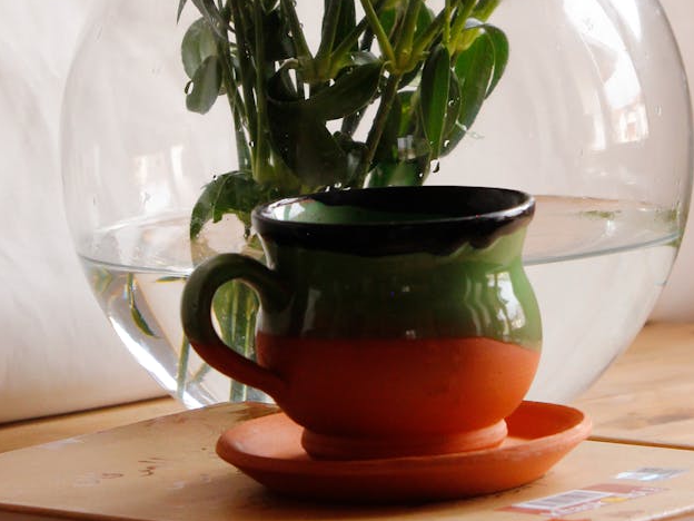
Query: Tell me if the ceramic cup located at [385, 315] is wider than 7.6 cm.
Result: yes
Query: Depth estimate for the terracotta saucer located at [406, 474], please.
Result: 76.1 cm
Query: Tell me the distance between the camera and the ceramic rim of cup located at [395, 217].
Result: 82.6 cm
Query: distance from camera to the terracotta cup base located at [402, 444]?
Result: 77.6 cm
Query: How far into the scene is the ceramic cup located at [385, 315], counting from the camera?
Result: 77.1 cm
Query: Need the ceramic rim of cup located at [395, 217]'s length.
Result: 8.4 cm
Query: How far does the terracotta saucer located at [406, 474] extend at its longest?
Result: 10.4 cm
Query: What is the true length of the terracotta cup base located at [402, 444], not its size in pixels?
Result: 5.9 cm
